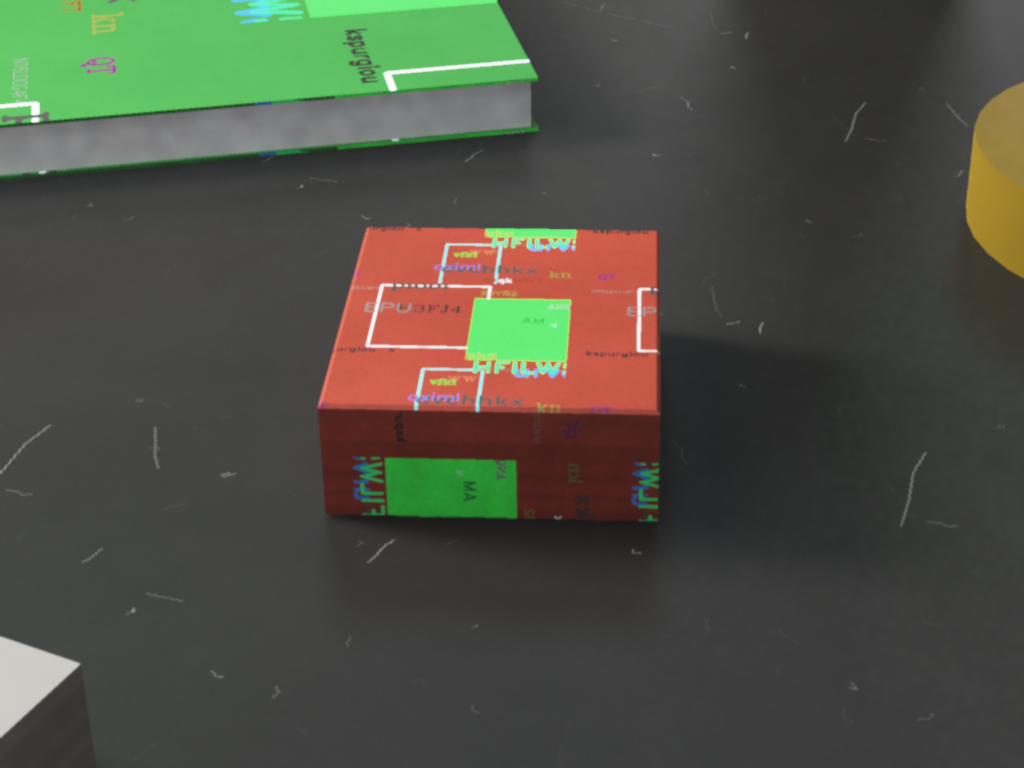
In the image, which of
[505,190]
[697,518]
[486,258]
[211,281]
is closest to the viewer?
[697,518]

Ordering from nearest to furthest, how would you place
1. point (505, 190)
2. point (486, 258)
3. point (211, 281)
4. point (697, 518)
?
point (697, 518) < point (486, 258) < point (211, 281) < point (505, 190)

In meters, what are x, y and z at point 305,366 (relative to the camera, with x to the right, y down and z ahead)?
(-0.050, -0.004, 0.494)

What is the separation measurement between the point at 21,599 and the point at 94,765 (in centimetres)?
5.9

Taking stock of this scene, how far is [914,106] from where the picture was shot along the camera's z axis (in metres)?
0.626

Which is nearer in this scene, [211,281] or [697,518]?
[697,518]

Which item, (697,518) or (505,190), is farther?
(505,190)

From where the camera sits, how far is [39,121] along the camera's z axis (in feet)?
1.910

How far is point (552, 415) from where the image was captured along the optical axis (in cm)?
42.2

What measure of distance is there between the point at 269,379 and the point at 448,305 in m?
0.055

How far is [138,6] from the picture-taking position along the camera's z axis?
0.662 m

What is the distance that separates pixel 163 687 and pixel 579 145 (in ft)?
0.868

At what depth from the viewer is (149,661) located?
0.397 metres

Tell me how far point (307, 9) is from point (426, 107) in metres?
0.077

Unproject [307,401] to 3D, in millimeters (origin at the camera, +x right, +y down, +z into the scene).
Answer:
(-48, 4, 480)

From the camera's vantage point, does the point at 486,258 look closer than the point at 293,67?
Yes

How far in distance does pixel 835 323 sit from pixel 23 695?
23.9cm

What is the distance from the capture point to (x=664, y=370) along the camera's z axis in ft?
1.608

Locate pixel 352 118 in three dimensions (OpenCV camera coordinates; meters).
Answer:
(-0.047, -0.078, 0.602)

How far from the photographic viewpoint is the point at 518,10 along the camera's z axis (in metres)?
0.702

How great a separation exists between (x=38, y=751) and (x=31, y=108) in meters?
0.285

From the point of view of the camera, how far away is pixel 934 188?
1.887 feet

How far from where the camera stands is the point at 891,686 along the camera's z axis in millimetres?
387
